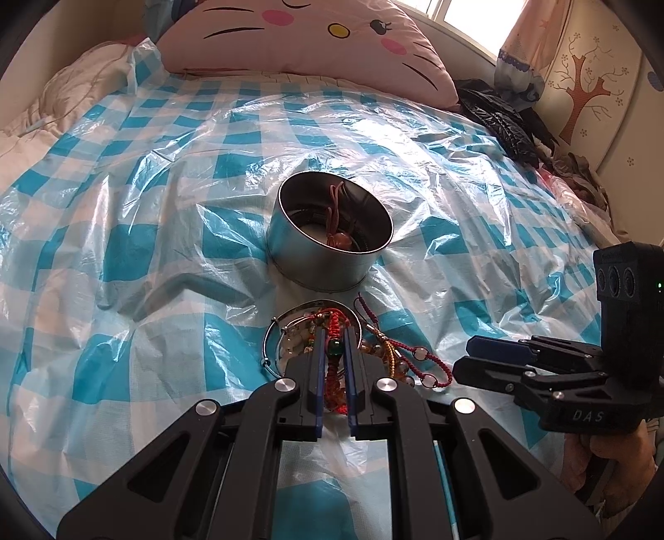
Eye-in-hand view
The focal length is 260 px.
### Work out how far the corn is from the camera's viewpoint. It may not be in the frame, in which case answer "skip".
skip

### How far is it from pixel (x=132, y=404) over to the green bead located at (x=335, y=349)? It may not be in the frame, in which case answer "skip".
Around 12.6 centimeters, point to point.

